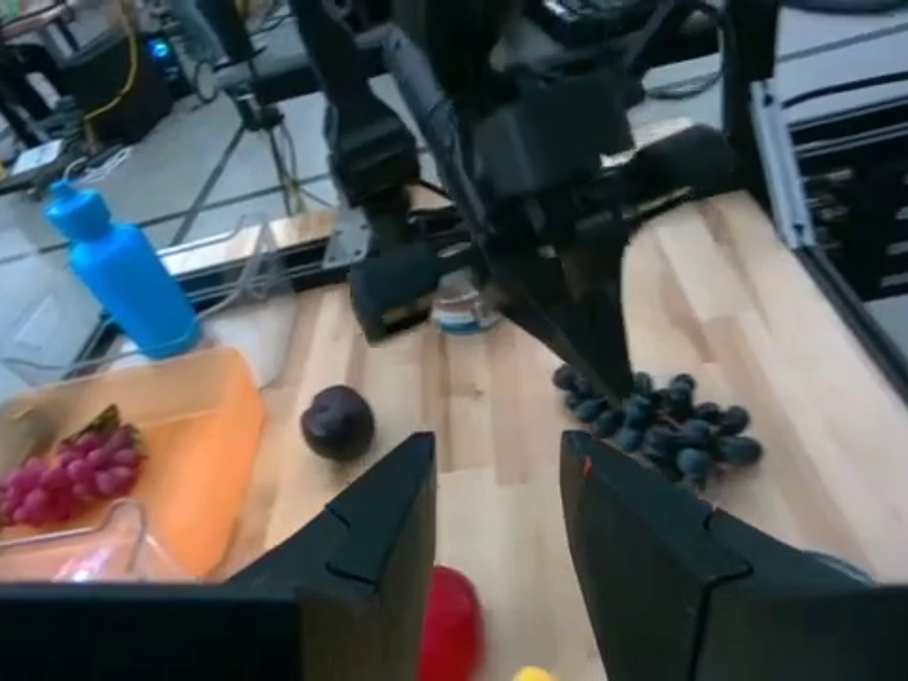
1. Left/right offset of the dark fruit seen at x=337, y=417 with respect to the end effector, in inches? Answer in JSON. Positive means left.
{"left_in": 3.7}
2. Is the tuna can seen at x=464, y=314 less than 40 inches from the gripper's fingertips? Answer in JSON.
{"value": true}
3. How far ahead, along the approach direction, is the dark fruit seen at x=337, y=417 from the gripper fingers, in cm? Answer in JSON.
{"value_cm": 32.4}
